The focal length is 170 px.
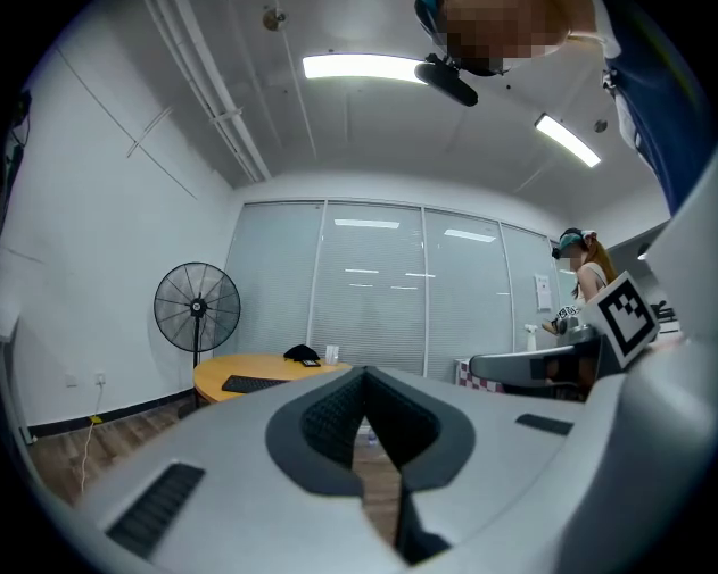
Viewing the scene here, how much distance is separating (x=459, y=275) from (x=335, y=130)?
1722mm

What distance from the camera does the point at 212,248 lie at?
1094mm

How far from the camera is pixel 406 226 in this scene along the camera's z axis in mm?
1121

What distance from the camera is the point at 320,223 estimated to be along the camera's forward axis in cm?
114.5

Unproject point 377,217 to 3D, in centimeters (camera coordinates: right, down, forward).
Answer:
(12.6, -48.4, 113.9)

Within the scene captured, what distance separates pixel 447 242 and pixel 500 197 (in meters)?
0.836

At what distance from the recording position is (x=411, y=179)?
47.52 inches

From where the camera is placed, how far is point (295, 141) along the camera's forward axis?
1347 mm

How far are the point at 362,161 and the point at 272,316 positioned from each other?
4.576ft

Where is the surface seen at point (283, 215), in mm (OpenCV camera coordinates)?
(-559, -532, 1163)

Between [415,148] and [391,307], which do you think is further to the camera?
[415,148]

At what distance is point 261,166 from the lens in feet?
4.009

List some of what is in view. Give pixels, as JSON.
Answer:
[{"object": "black keyboard", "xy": [257, 384]}, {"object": "standing fan", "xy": [197, 309]}, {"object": "white cup", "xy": [332, 355]}, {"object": "black cap", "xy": [300, 355]}, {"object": "round yellow table", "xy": [270, 365]}]

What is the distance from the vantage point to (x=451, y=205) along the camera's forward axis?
1.153 meters

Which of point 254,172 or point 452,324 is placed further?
point 254,172

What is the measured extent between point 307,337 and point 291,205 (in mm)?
961

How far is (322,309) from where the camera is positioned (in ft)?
3.468
